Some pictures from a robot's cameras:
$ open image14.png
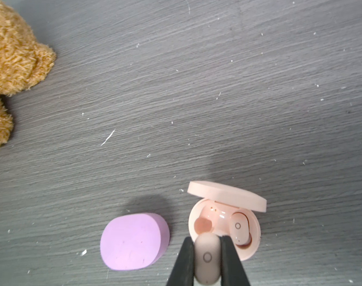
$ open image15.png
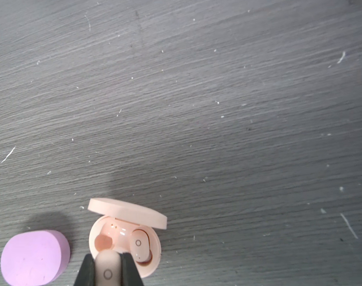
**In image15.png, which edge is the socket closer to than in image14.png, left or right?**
left

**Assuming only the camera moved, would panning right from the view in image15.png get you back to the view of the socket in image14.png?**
no

